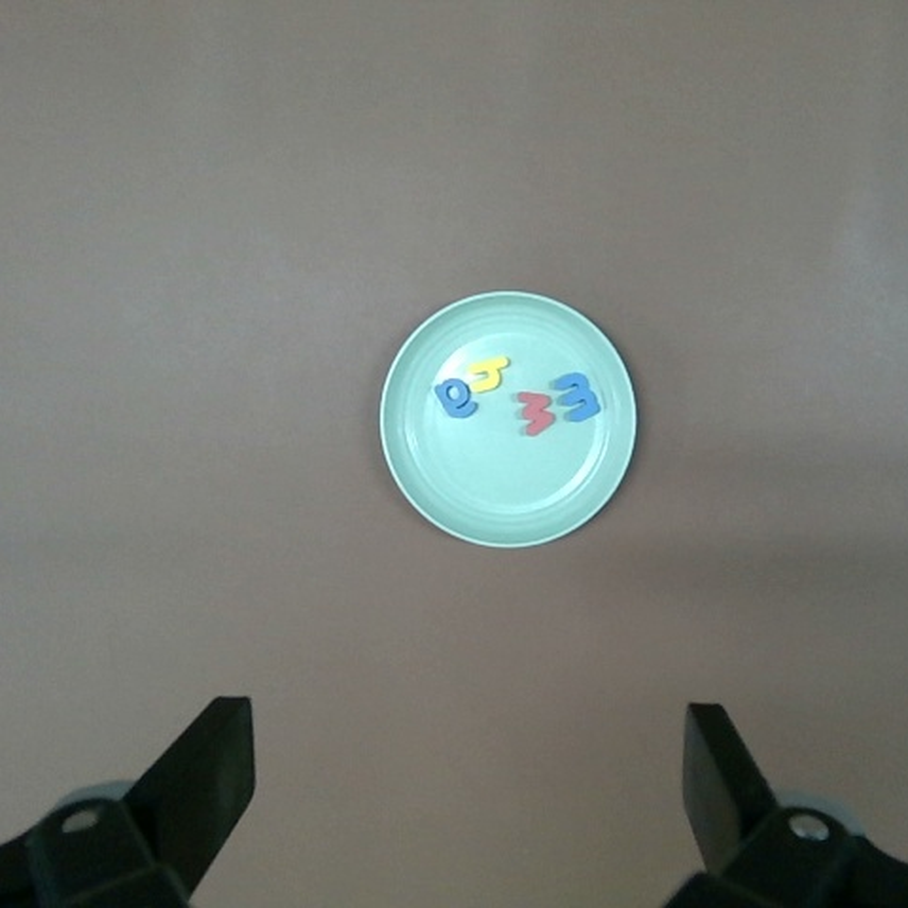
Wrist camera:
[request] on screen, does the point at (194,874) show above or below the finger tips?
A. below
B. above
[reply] A
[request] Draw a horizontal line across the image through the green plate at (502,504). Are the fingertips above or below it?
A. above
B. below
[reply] B
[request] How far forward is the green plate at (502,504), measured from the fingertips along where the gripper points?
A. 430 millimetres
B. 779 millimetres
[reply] A
